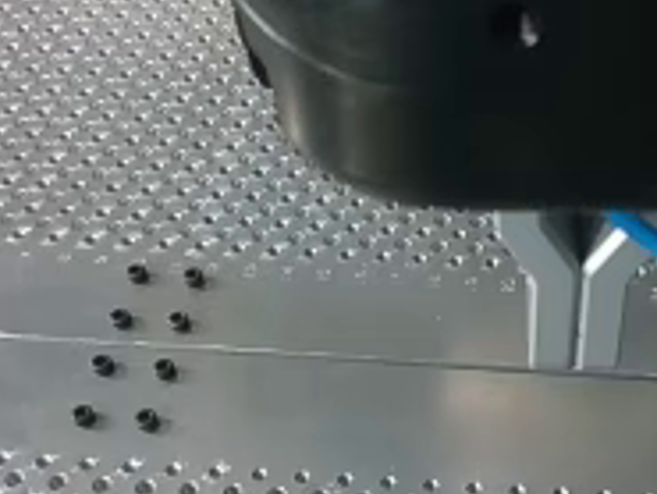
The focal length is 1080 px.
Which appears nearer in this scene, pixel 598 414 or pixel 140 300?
pixel 598 414

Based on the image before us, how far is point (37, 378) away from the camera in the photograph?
558mm

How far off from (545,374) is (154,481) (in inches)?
7.54

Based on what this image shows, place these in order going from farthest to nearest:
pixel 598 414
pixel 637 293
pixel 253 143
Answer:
pixel 253 143, pixel 637 293, pixel 598 414

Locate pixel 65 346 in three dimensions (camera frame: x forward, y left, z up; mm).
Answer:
(570, 130, -51)

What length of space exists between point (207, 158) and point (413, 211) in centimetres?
12.9

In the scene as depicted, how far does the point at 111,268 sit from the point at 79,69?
0.18 meters

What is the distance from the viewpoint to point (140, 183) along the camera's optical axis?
64.8 cm

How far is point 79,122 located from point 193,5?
0.426 ft

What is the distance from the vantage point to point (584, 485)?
0.48 m

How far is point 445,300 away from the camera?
56.6cm

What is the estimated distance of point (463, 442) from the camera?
505 mm

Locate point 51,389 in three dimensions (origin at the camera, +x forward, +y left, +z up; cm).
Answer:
(55.2, 13.3, -7.0)

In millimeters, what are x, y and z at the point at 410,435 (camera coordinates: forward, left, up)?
(511, -38, -90)

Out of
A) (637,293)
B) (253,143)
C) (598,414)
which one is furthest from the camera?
(253,143)

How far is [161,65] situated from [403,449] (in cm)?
33.1

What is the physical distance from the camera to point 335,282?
0.58m

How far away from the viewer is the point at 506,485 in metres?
0.49

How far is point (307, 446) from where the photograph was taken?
1.685ft

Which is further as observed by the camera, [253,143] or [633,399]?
[253,143]

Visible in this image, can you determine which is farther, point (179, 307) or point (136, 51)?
point (136, 51)

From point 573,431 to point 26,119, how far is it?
1.277ft

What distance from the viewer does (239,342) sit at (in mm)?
560
